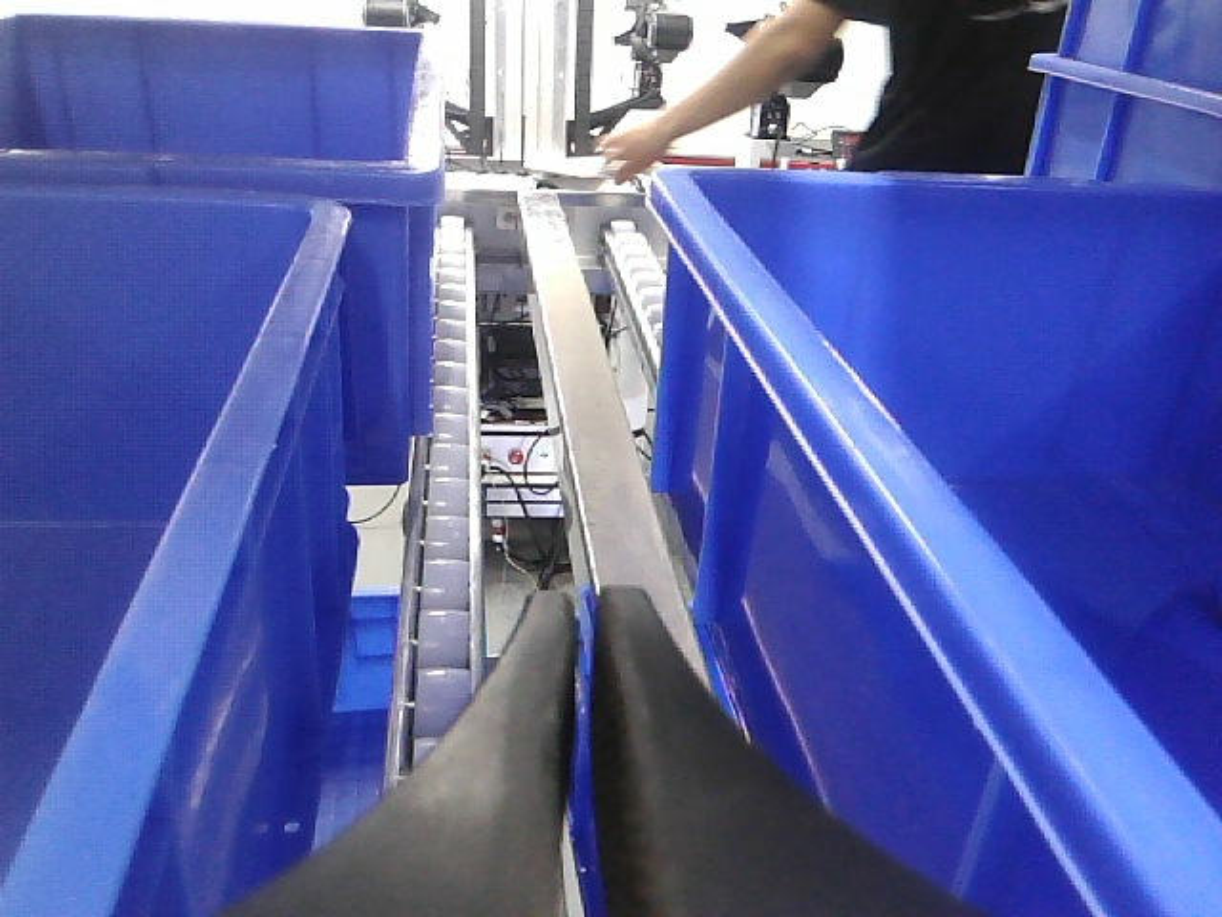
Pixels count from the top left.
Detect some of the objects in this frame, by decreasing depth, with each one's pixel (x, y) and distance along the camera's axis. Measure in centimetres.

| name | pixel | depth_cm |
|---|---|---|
| metal roller conveyor | [638, 279] | 84.6 |
| blue plastic bin | [352, 117] | 81.9 |
| blue plastic bin | [1133, 88] | 79.2 |
| blue plastic bin | [936, 457] | 52.2 |
| metal roller conveyor | [442, 631] | 41.3 |
| blue plastic bin | [178, 543] | 18.5 |

